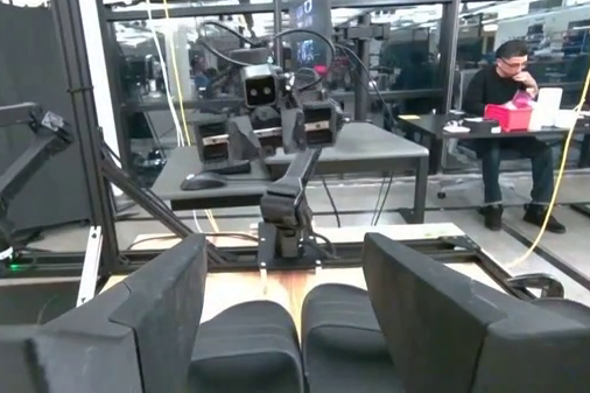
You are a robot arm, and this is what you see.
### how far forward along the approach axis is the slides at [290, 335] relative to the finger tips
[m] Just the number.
0.135

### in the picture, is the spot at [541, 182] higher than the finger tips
yes

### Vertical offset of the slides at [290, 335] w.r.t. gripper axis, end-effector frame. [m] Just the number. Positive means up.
-0.155

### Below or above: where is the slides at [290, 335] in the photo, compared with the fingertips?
below

